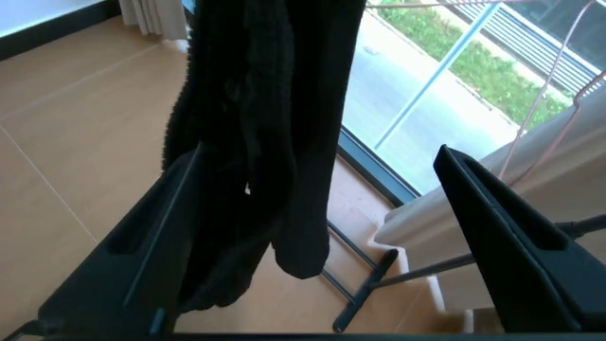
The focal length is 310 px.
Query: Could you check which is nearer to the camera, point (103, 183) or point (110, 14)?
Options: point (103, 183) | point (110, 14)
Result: point (103, 183)
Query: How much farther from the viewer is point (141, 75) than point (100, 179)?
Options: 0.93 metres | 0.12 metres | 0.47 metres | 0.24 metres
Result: 0.24 metres
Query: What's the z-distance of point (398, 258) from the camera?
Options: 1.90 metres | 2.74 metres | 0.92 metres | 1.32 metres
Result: 1.32 metres
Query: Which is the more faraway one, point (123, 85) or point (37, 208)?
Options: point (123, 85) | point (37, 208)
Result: point (123, 85)
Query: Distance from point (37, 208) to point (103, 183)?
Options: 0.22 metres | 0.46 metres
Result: 0.22 metres
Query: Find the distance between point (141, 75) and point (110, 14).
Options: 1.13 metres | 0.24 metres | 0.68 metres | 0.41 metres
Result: 0.41 metres
